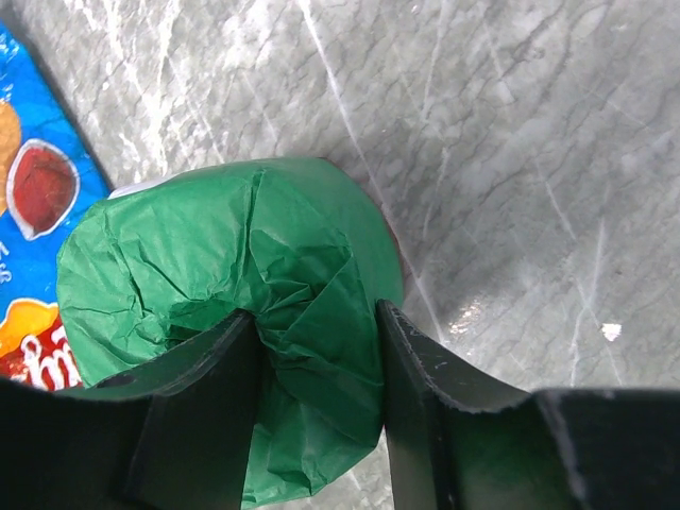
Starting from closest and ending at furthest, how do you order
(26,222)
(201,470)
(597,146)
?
(201,470) → (597,146) → (26,222)

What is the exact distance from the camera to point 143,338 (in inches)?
5.09

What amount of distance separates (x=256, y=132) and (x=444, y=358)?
6.92 inches

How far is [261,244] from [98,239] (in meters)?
0.053

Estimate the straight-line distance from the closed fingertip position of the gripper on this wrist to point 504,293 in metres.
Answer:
0.109

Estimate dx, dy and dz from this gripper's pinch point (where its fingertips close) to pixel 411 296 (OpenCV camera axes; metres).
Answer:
(0.045, 0.003, 0.074)

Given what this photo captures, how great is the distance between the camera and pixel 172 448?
6.2 cm

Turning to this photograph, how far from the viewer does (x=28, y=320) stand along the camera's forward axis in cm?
25.9

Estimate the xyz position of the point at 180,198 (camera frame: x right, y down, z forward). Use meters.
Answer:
(-0.045, -0.017, 0.118)

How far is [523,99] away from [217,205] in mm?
153

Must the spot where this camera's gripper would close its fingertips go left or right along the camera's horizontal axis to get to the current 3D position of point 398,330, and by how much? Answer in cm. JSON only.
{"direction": "right", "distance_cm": 2.2}

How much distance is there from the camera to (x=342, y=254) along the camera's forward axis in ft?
0.376

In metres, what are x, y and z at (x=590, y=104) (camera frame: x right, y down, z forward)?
(0.113, -0.069, 0.185)

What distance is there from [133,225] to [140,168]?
0.145 metres

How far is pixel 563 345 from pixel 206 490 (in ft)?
0.626

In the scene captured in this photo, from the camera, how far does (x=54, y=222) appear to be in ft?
0.799

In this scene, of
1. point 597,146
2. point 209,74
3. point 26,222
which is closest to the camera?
point 597,146

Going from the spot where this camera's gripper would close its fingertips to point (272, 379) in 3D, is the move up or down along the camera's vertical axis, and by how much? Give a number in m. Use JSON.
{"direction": "down", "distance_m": 0.019}

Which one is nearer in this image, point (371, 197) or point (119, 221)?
point (119, 221)

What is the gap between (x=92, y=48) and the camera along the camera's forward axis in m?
0.239

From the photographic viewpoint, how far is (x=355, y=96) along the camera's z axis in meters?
0.209

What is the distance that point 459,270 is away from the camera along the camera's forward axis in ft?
0.703

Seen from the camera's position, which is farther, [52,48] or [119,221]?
[52,48]

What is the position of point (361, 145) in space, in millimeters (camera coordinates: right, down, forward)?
(12, -58, 213)

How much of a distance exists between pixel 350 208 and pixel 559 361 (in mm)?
150

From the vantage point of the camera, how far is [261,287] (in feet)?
0.383
